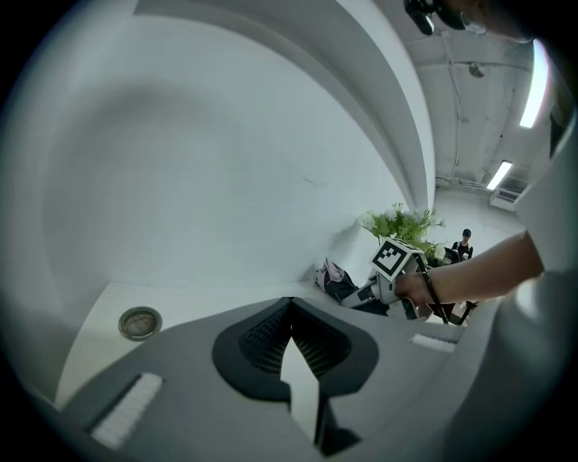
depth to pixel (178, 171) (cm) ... 17.8
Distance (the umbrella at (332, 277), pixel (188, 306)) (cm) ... 32.2
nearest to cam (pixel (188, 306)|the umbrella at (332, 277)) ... pixel (188, 306)
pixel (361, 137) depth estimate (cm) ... 40.6
